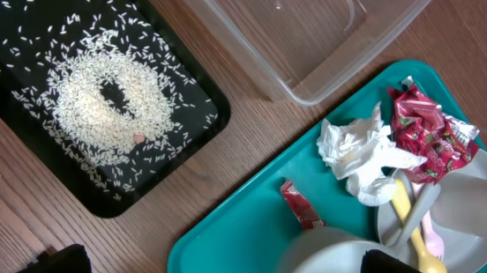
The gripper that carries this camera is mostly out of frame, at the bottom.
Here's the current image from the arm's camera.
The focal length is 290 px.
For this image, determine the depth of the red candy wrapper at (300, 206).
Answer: 34.5 cm
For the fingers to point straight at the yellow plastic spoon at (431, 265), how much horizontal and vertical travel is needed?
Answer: 26.2 cm to the right / 20.7 cm down
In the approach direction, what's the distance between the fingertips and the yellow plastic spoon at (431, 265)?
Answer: 19.4 cm
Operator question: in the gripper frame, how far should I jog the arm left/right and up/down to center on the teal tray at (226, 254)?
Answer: 0.1 cm to the right / 19.2 cm down
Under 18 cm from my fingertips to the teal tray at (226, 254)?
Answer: no
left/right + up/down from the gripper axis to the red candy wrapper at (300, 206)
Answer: 9.0 cm to the right / 13.1 cm down
